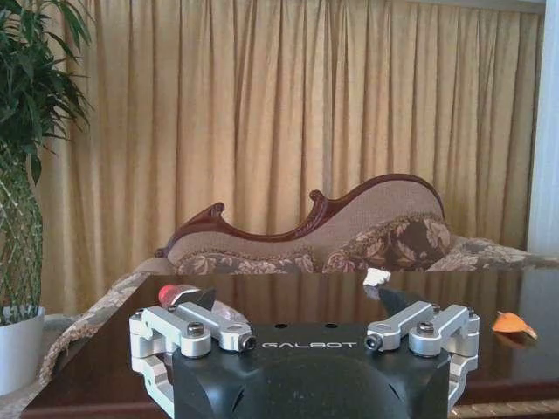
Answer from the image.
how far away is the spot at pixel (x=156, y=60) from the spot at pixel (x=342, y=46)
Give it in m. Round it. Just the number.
1.3

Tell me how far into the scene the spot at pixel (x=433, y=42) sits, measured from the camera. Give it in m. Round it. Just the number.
2.6

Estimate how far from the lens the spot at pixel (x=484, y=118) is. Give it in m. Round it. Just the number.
2.7

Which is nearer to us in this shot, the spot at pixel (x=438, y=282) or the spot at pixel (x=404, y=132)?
spot at pixel (x=438, y=282)

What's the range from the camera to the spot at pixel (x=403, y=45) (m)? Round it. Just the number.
2.6

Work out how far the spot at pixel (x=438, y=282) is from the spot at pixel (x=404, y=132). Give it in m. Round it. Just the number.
2.1

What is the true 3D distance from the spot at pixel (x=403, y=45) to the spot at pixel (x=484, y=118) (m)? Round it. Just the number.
0.9

